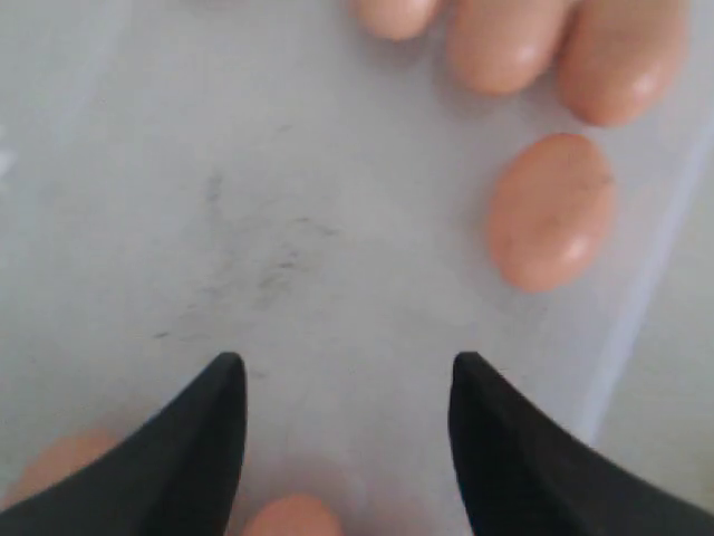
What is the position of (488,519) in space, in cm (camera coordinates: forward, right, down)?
(9.5, 2.3, 4.7)

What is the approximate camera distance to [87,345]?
0.234 metres

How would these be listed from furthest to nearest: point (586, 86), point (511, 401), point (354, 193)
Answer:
point (354, 193) > point (586, 86) > point (511, 401)

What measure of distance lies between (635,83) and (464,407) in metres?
0.134

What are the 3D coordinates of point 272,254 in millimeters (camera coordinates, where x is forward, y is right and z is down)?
(232, -35, 4)

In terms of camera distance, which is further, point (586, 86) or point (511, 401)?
point (586, 86)

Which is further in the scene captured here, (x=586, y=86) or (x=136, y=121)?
(x=136, y=121)

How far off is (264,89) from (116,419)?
0.152 m

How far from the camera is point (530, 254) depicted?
183 millimetres

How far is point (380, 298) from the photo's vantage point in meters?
0.229

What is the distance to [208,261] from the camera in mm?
233

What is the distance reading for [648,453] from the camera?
22.3cm

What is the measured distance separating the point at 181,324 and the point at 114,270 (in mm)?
37

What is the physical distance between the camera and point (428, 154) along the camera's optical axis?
0.231m

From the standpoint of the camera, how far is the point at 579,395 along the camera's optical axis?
22.6 cm

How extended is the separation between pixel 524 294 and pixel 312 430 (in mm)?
104

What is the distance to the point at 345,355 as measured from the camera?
22.9 cm
